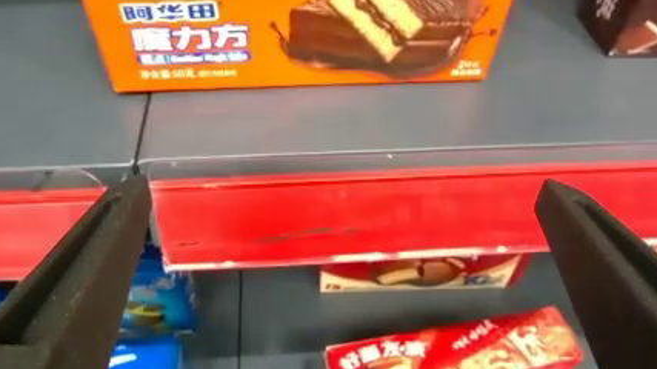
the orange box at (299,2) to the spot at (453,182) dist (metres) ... 0.101
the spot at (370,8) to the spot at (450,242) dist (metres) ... 0.110
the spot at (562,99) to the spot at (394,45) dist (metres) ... 0.086
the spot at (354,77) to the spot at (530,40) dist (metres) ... 0.104
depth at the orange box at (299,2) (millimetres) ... 216
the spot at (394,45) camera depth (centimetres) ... 23.6
